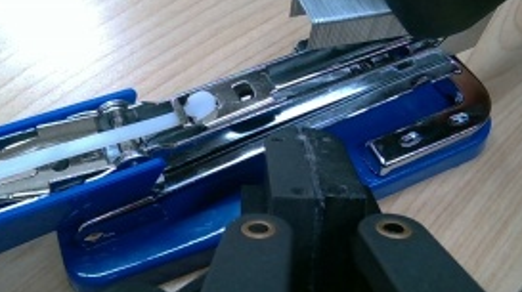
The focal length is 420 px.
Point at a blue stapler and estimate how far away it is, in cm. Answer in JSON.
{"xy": [119, 172], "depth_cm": 9.0}
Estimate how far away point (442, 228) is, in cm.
12.0
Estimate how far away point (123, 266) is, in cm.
10.1
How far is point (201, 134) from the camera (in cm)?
9.9
